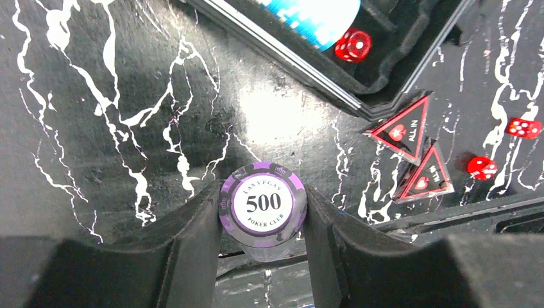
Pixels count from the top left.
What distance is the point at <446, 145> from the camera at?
27.4 centimeters
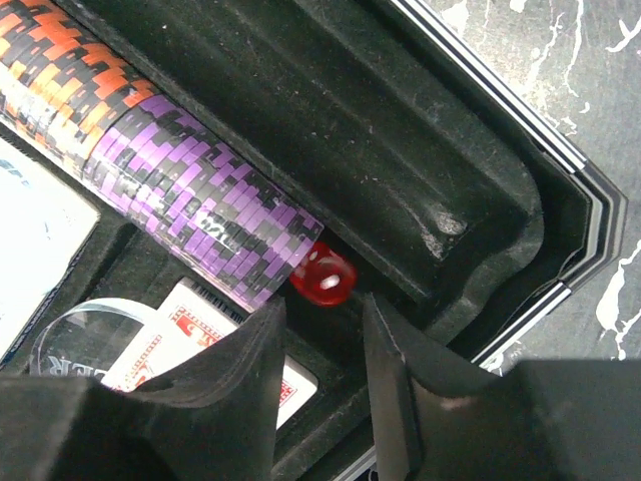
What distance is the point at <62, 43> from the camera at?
12.5 centimeters
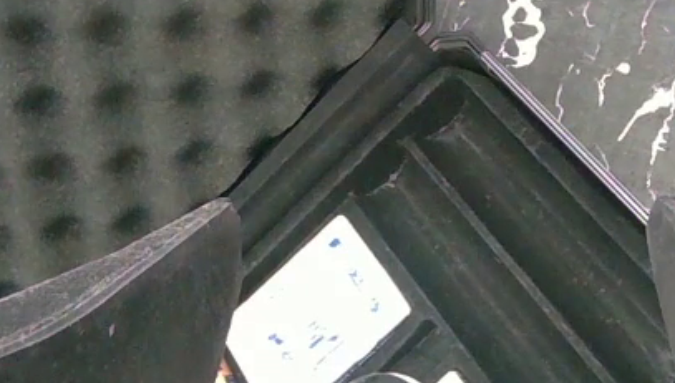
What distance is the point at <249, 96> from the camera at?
38.2 centimeters
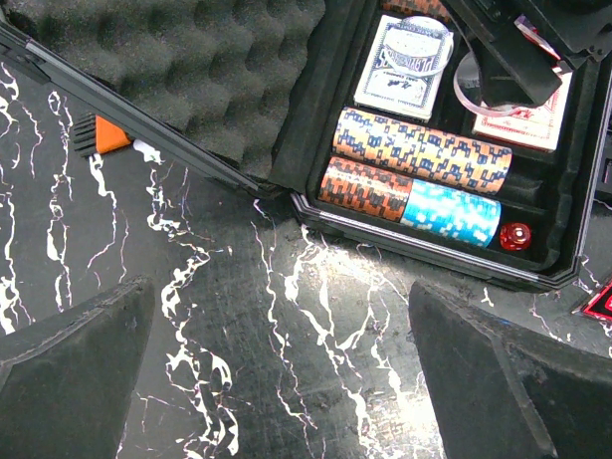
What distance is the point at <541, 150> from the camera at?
35.7 centimeters
